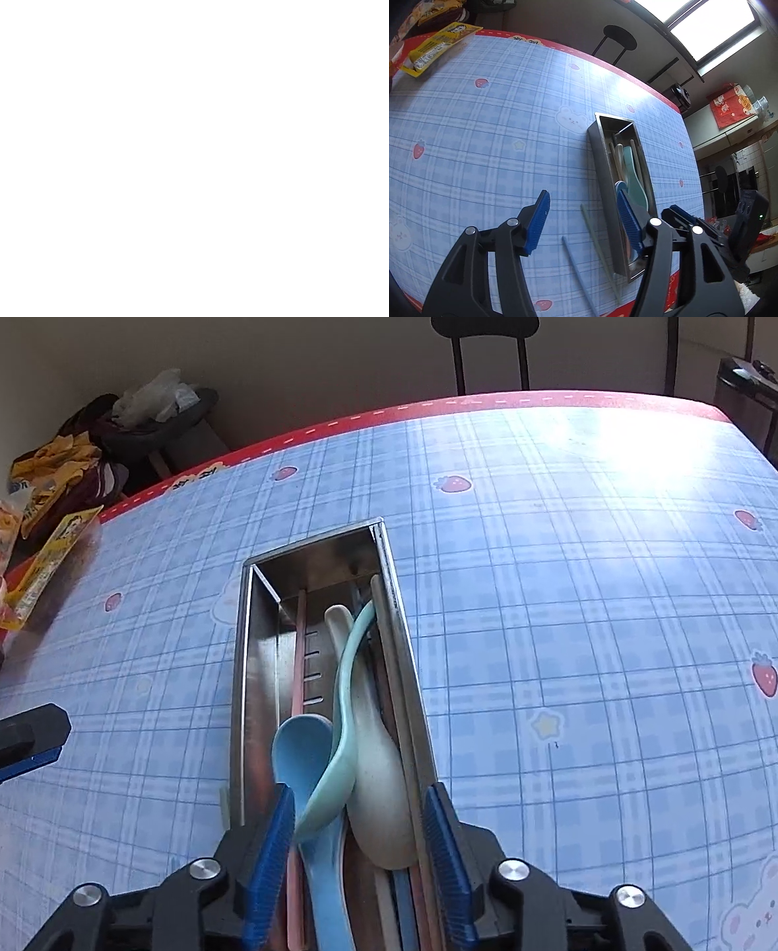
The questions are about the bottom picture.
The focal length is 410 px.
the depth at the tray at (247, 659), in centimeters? 21.3 cm.
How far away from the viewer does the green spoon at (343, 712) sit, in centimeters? 18.3 cm.
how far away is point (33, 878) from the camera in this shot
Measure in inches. 7.7 in.
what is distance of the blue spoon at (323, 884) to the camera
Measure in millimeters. 150 mm.
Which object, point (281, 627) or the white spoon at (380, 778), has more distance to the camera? Point (281, 627).
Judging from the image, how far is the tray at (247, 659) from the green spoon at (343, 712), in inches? 2.7 in.
